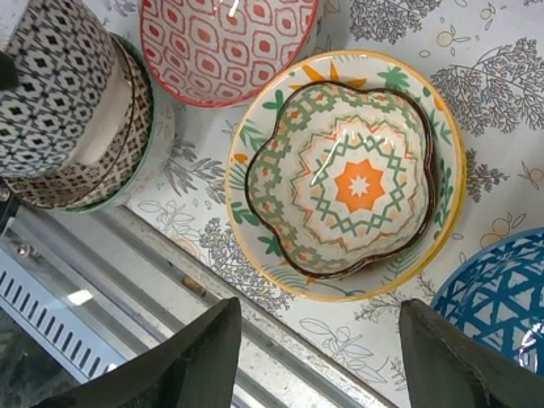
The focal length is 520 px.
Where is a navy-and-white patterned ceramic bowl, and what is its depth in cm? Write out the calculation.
Location: (21, 133)
Opposite edges: (2, 175), (87, 8)
Apparent size = √((87 - 2)² + (175 - 8)²) = 187 px
Actual size ≈ 9.4 cm
Depth = focal length × actual size / apparent size = 520 × 9.4 / 187 = 26.1 cm
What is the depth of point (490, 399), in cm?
7.1
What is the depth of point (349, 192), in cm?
28.2
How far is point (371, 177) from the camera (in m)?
0.277
